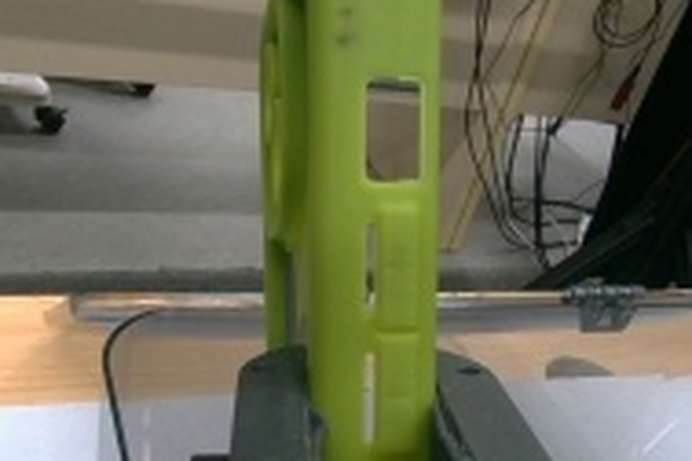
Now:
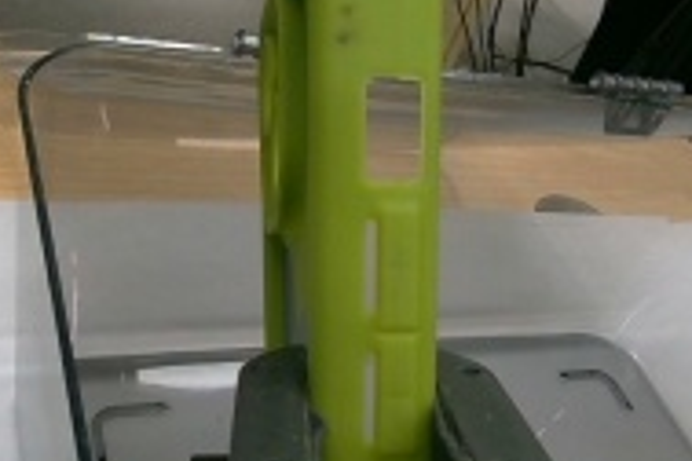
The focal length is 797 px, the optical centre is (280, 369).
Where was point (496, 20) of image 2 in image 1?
[511, 167]
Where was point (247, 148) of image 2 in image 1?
hidden
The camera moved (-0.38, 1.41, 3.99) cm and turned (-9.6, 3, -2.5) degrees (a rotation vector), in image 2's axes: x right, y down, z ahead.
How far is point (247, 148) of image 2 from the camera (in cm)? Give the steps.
Same point in image 1: hidden, so can't triangulate
Depth ~ 19.6 cm
